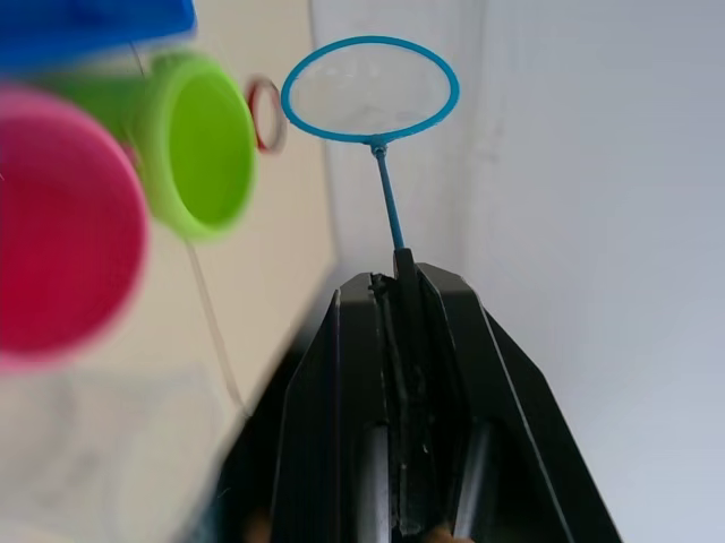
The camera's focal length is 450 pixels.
<question>Looking at this photo, what's the depth of the point at x=395, y=303?
Options: 78 millimeters | 55 millimeters</question>
<answer>78 millimeters</answer>
<question>What depth does the camera see the point at x=210, y=363 at?
Options: 474 millimeters | 215 millimeters | 319 millimeters | 704 millimeters</question>
<answer>474 millimeters</answer>
<question>Quick one: depth of the point at x=457, y=307?
Options: 105 millimeters | 70 millimeters</question>
<answer>70 millimeters</answer>
<question>What's the depth to the point at x=229, y=338?
Options: 510 millimeters | 931 millimeters</question>
<answer>510 millimeters</answer>
<question>Give me the depth of the point at x=198, y=350.
Options: 450 millimeters | 242 millimeters</question>
<answer>450 millimeters</answer>
<question>Range to the point at x=244, y=112?
Options: 158 millimeters | 310 millimeters | 80 millimeters | 611 millimeters</question>
<answer>310 millimeters</answer>
<question>Depth of the point at x=178, y=275 from the viewer?
Options: 402 millimeters | 96 millimeters | 47 millimeters | 196 millimeters</question>
<answer>402 millimeters</answer>
